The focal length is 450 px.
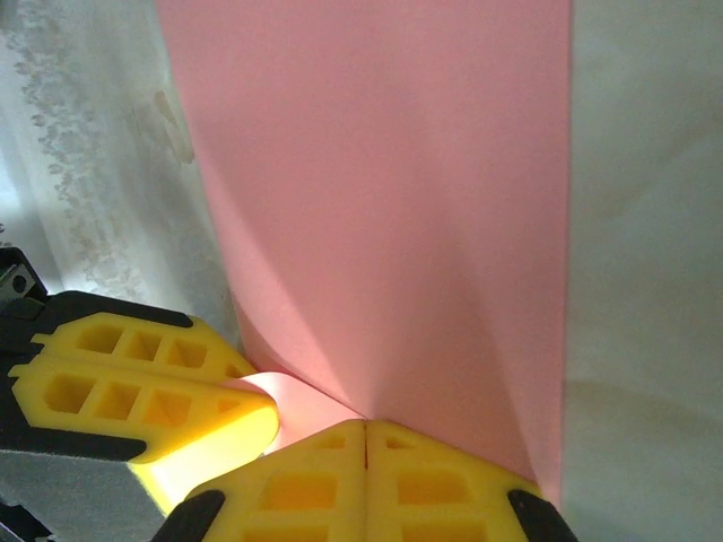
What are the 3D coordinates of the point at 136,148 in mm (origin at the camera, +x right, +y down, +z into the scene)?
(-82, -46, 160)

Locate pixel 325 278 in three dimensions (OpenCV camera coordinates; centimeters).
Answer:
(-0.7, 0.0, 9.0)

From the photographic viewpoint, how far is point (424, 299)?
71mm

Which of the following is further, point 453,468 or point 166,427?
point 166,427

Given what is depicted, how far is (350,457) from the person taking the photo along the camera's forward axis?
0.241ft

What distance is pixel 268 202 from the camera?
9.8cm

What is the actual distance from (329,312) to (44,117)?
22.70 inches

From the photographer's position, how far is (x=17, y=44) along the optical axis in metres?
0.470

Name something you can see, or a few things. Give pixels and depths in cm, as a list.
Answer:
- paper [384, 192]: 7.0 cm

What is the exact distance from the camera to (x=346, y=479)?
0.067m

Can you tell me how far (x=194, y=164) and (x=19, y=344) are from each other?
6.5cm

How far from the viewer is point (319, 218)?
8.5 cm

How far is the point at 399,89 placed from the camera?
0.061 m

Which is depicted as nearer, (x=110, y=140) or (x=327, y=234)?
(x=327, y=234)

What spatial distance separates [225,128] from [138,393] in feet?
0.233

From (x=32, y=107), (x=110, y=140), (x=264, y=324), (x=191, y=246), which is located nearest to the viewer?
(x=264, y=324)

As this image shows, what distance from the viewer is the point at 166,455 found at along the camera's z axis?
10.3 cm
